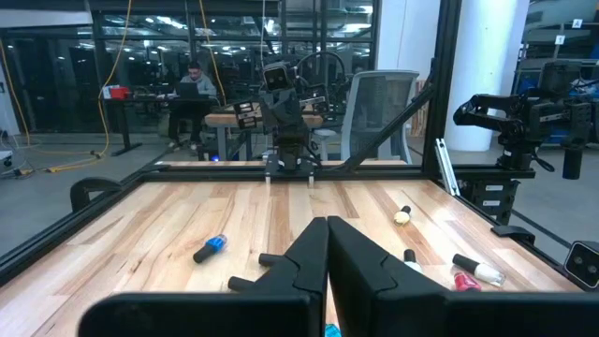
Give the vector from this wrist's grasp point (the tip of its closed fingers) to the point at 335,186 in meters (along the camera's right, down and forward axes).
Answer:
(0.071, 0.018, 0.619)

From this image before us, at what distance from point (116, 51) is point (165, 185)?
4.257m

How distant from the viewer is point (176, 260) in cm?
43.4

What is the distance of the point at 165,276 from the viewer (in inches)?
15.72

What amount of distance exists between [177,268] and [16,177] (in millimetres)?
4250

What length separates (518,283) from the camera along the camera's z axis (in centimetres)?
38.9

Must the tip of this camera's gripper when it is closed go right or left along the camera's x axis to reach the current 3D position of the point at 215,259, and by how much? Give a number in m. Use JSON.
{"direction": "left", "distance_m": 0.134}

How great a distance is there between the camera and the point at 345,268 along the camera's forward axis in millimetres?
78

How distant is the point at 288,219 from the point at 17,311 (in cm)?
37.6

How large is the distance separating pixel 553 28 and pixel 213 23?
442.2 centimetres

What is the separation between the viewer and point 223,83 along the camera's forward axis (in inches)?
160.12

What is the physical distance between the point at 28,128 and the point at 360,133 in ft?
16.018

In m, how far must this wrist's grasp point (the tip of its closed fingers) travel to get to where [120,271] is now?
0.410

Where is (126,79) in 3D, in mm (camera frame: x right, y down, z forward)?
(-2373, -1253, 4079)

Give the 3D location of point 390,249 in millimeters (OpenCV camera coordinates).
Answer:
(137, 120, 467)

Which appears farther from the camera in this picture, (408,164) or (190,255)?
(408,164)

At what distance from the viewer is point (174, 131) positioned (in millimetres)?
4195

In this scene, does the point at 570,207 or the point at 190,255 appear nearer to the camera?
the point at 190,255

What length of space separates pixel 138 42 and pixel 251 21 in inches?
60.11

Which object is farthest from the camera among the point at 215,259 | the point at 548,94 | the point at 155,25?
the point at 155,25

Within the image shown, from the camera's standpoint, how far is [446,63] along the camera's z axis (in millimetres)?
714

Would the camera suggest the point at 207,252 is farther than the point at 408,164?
No

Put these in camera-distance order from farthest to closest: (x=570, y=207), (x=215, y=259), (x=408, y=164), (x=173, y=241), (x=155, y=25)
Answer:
(x=155, y=25) → (x=570, y=207) → (x=408, y=164) → (x=173, y=241) → (x=215, y=259)

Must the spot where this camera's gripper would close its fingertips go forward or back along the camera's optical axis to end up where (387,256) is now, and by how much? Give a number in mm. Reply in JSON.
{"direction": "back", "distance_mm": 36}

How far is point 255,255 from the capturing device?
17.75 inches

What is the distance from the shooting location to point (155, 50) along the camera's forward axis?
3.988 m

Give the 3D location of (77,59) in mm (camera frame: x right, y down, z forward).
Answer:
(-3028, -1510, 4042)
